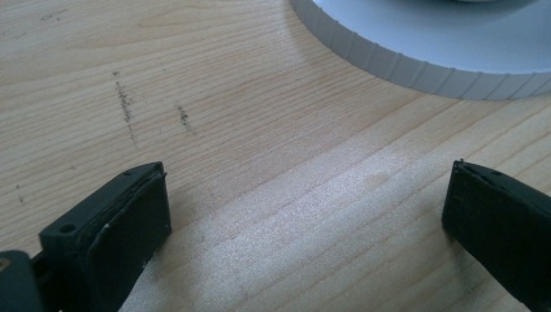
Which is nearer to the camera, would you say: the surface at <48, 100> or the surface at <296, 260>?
The surface at <296, 260>

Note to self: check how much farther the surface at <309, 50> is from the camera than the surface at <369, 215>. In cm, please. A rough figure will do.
4 centimetres

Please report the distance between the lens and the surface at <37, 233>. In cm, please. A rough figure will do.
10 centimetres

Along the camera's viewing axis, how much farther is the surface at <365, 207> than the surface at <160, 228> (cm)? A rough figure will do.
2 centimetres

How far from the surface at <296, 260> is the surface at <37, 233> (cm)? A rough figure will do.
9 centimetres

